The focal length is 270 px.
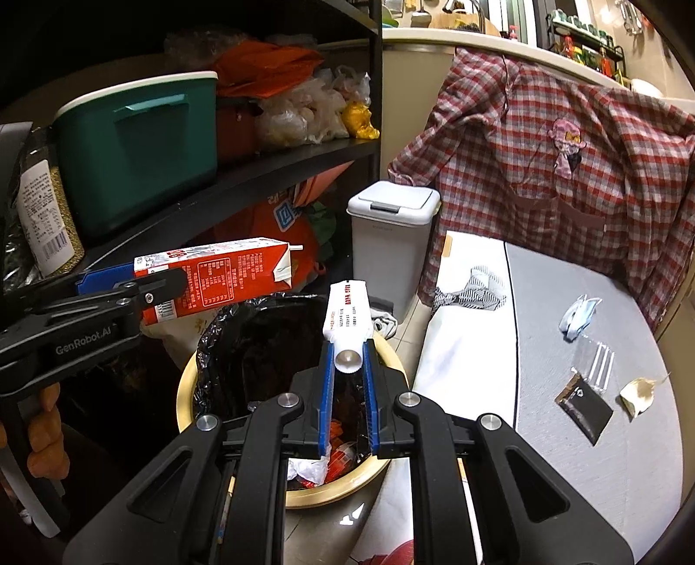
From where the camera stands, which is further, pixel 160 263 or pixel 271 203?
pixel 271 203

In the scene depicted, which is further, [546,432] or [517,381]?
[517,381]

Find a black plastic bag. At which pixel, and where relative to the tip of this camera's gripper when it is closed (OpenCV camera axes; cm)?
(209, 348), offset (-17.7, 4.4, 17.4)

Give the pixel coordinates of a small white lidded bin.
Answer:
(391, 244)

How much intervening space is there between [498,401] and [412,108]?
28.52 inches

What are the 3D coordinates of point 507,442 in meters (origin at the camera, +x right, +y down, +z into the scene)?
(0.043, 0.042, 0.052)

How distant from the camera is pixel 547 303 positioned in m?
0.354

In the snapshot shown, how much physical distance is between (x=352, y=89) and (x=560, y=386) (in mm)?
820

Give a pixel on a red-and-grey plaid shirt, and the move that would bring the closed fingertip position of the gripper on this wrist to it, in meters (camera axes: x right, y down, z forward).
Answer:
[565,183], offset (0.544, -0.292, 0.335)

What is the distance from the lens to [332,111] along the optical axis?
618 mm

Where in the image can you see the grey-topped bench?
[587, 391]

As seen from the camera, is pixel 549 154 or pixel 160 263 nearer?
pixel 160 263

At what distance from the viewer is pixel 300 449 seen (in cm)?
6.3

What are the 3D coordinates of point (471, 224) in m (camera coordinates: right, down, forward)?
(0.360, -0.174, 0.699)

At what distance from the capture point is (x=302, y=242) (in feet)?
2.036

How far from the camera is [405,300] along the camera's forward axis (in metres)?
0.720

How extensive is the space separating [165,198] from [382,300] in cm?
59.8

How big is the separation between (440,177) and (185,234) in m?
0.640

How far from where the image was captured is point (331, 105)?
2.004 ft

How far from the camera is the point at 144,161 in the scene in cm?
20.7

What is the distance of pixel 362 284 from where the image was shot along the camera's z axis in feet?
0.671
